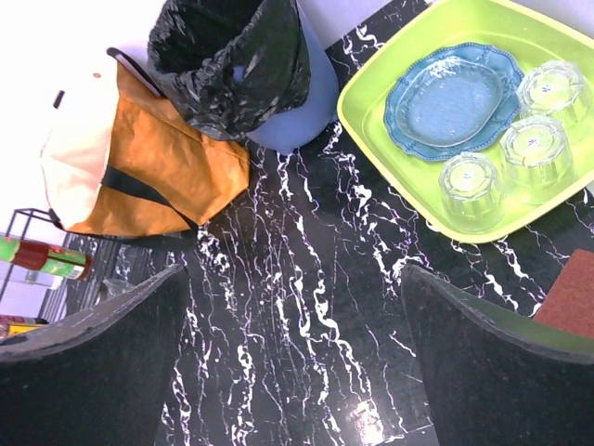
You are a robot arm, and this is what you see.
- camera to point (x=348, y=139) distance pls
Measure in mm.
- Somewhere near 663 mm.
- Estimate depth: point (x=321, y=133). Measure in mm.
- Point (x=321, y=133) sits about 701 mm away.
- What depth does the camera see point (x=68, y=375) at (mm)?
- About 70 mm.
- Point (x=306, y=24) further away than point (x=557, y=413)? (Y/N)
- Y
